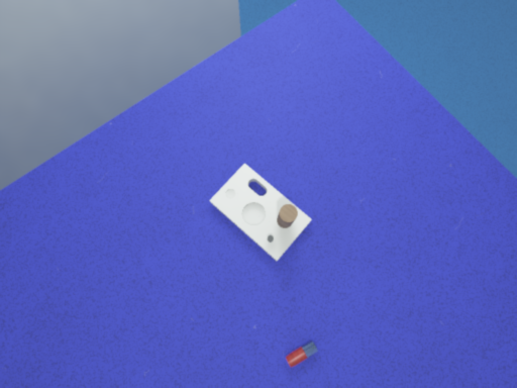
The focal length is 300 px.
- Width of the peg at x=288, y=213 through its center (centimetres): 2.1
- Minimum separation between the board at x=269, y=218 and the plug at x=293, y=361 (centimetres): 10.2
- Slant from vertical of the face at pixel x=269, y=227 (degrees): 90
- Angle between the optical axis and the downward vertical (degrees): 14
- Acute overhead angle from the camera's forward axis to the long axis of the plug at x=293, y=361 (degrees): 61
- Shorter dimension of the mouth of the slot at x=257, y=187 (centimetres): 1.5
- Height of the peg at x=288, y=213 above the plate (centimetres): 5.1
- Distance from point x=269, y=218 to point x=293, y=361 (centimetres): 16.9
